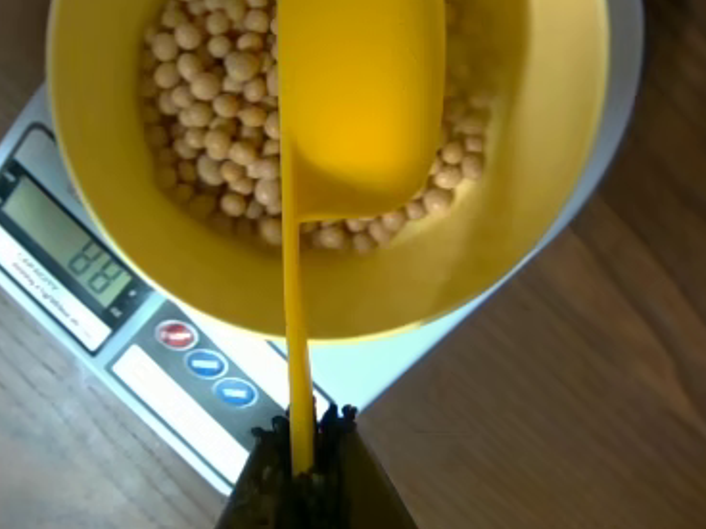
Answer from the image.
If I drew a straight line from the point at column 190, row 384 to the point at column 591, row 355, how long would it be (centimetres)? 14.1 cm
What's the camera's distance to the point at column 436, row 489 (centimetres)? 24.0 cm
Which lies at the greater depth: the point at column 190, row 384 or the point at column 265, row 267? the point at column 190, row 384
